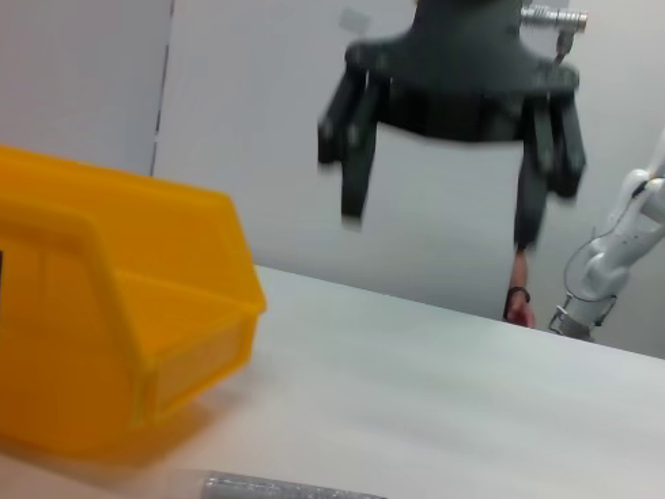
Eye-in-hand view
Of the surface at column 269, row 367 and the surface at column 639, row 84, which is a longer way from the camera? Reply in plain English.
Measured from the camera, the farther of the surface at column 269, row 367 and the surface at column 639, row 84 is the surface at column 639, row 84.

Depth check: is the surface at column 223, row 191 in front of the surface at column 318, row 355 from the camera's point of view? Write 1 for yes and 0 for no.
0

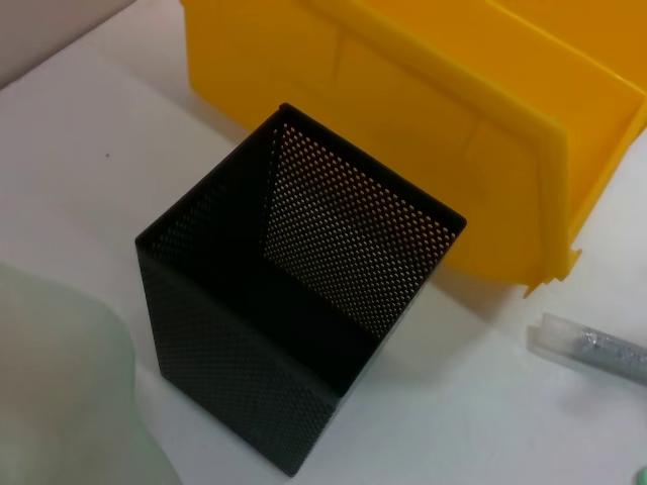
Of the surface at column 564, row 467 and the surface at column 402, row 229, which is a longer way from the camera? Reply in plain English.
Measured from the camera, the farther of the surface at column 564, row 467 and the surface at column 402, row 229 is the surface at column 564, row 467.

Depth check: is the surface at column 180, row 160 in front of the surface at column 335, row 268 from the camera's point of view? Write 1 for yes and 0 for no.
0

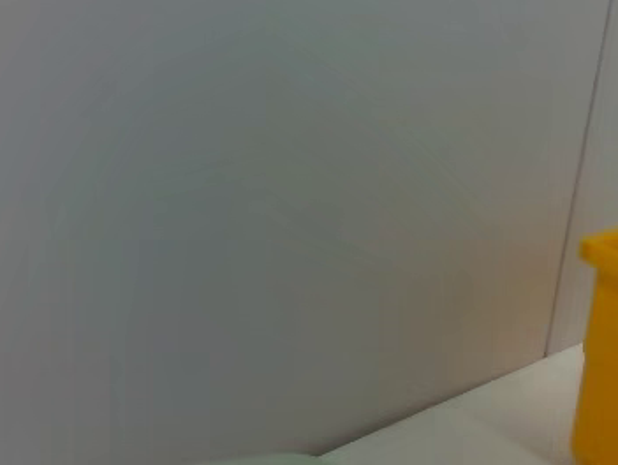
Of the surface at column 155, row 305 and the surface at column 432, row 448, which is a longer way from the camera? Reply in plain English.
Measured from the camera, the farther of the surface at column 155, row 305 and the surface at column 432, row 448 is the surface at column 432, row 448.

